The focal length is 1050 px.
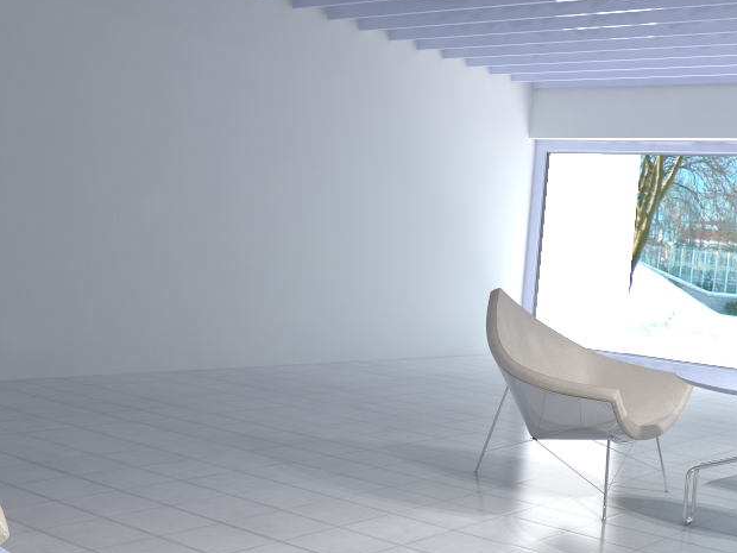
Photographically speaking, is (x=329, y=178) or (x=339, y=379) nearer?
(x=339, y=379)

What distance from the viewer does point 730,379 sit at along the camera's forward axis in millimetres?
3487

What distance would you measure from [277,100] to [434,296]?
2.38m

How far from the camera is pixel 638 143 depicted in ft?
30.0

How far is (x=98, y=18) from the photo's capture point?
6.10m

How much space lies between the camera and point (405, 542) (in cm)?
318

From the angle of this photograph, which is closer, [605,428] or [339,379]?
[605,428]

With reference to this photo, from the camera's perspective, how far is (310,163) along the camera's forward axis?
7.52 m

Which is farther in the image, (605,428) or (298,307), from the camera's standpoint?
(298,307)

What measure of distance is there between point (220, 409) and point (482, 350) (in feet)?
14.5

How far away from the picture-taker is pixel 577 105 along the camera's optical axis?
9403mm

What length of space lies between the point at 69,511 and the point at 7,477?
49cm

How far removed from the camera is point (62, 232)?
603 cm

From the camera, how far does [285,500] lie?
11.8ft

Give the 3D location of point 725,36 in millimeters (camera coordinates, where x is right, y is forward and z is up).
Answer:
(2436, 7075, 1639)

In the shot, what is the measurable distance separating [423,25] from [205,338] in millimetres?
2651

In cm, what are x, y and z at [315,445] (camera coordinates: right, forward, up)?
(-23, 461, -74)

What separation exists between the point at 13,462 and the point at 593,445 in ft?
8.78

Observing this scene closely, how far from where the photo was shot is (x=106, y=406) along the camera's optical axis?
5.23m

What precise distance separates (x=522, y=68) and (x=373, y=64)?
1605 mm

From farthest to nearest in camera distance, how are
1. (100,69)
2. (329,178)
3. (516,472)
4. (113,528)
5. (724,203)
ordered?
(724,203) > (329,178) > (100,69) > (516,472) > (113,528)

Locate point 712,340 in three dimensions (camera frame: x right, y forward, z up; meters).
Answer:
(3.44, 10.33, -0.64)

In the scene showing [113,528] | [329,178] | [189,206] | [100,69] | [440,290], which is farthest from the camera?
[440,290]
